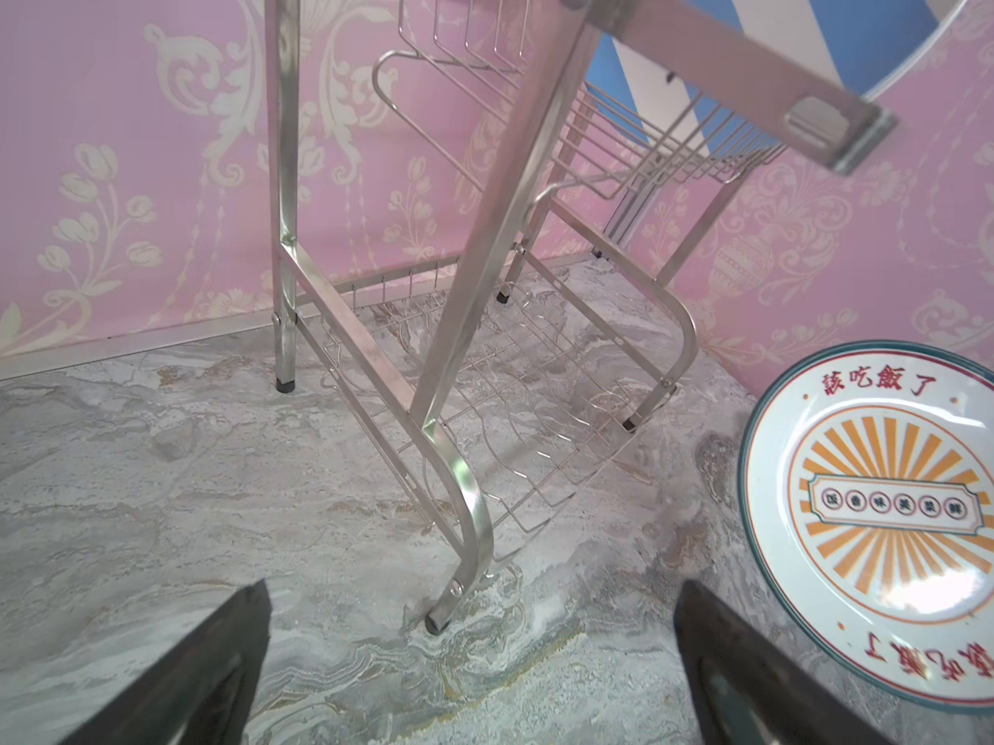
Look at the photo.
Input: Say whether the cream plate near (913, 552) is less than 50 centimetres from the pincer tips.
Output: yes
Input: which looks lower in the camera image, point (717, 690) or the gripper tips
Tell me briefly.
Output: Point (717, 690) is lower in the camera image.
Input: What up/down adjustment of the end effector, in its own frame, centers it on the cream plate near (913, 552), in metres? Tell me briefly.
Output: You'd move 0.127 metres down.
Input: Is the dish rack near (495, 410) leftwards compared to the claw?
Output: no
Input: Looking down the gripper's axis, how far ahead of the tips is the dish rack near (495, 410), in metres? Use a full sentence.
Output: To be level with the dish rack near (495, 410), the gripper must still advance 0.321 metres.
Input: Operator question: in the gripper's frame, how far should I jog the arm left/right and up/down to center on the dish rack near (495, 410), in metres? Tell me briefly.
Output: Shift 0.030 metres right and 0.154 metres down.
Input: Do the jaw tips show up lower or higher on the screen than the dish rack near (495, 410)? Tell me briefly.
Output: In the image, the jaw tips appear lower than the dish rack near (495, 410).
